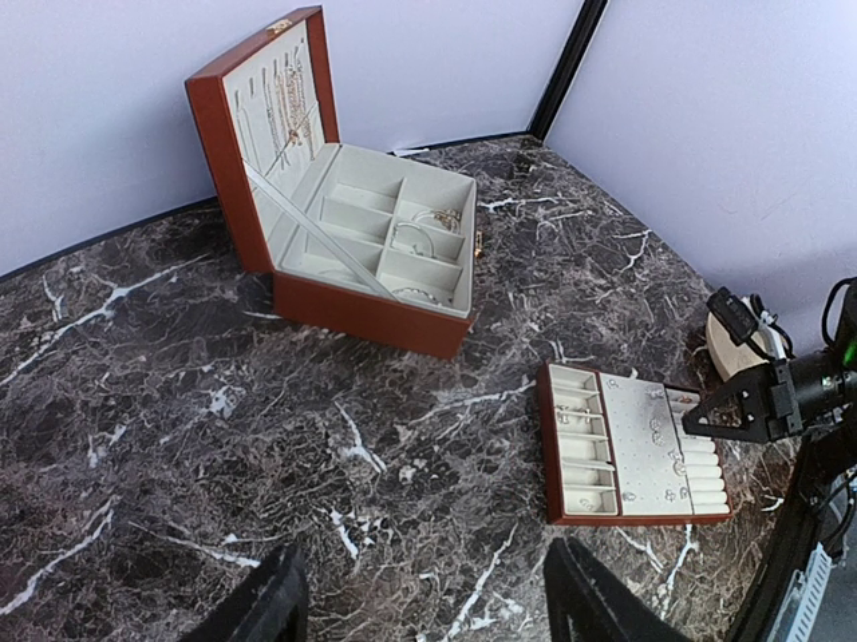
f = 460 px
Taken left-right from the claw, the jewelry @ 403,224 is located 1.9 cm to the left.
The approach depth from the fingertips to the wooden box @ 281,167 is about 35.8 cm.
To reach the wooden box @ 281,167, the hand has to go left.
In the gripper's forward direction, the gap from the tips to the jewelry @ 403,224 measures 42.8 cm.
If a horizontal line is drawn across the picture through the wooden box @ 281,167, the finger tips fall below it.
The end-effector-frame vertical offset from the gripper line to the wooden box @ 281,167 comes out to 5.7 cm up.
